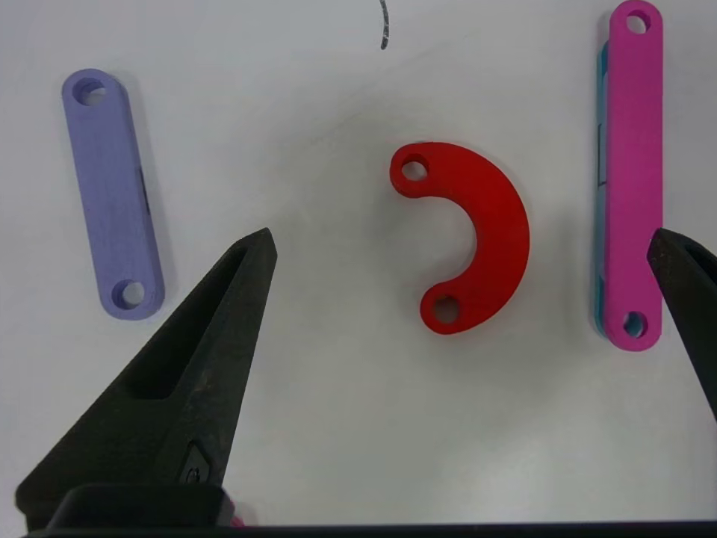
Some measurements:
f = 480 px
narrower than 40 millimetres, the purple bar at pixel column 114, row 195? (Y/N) Y
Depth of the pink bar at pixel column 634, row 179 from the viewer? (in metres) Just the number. 0.177
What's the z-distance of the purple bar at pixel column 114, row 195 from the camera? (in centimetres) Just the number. 16.1
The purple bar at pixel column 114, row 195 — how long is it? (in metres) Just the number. 0.089
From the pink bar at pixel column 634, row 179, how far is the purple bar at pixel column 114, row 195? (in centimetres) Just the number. 18.2
